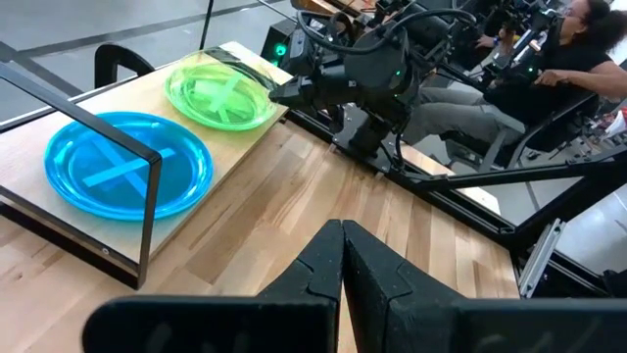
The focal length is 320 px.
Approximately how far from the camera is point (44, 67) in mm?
1637

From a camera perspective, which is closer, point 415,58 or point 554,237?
point 415,58

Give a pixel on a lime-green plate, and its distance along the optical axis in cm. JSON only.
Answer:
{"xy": [212, 98], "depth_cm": 49.5}

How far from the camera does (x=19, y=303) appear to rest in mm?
267

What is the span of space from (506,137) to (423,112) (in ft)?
1.504

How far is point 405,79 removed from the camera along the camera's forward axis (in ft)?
1.372

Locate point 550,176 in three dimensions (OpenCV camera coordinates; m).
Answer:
(0.402, -0.005, 0.539)

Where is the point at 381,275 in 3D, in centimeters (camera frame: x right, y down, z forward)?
(1.4, 2.0, 6.7)

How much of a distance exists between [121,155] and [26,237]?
0.375ft

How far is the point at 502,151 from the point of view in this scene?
1.801 metres

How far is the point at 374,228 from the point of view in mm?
522

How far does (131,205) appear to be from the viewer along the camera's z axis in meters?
0.314

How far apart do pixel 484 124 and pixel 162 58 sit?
207.2cm

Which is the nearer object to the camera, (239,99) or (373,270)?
(373,270)

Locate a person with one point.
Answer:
(588, 49)

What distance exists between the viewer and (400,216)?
57.5 cm

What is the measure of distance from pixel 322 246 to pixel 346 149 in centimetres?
54.4

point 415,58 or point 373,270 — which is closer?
point 373,270

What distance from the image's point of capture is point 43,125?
34.3 centimetres
